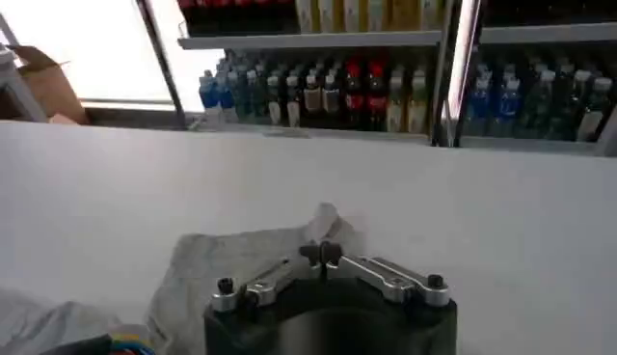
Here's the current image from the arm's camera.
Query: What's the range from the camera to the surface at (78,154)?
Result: Its depth is about 37.5 cm.
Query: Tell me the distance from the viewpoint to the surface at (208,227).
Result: The surface at (208,227) sits about 25.6 cm away.
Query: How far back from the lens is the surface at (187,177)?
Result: 31.5 cm from the camera.
